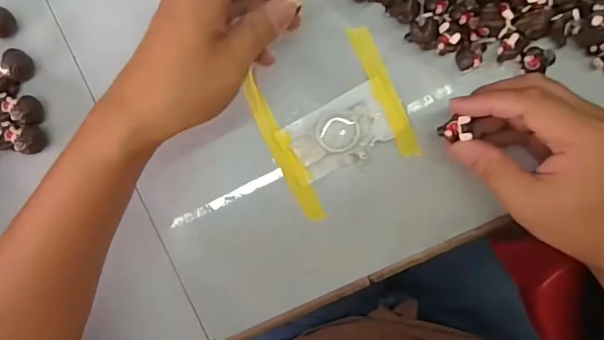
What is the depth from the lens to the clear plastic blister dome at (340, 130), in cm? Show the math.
Edges: (315, 133), (360, 133)
True size across the view ≈ 3.5 cm
Size in the image = 360 − 315 = 45 px
Focal length ≈ 450 px
Depth = focal length × true size ÷ size in the image = 450 × 3.5 ÷ 45 = 35.0 cm
